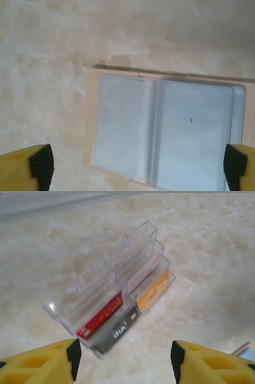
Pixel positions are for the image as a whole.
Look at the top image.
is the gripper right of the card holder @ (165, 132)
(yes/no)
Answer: No
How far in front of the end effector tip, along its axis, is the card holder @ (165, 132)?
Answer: Around 0.080 m
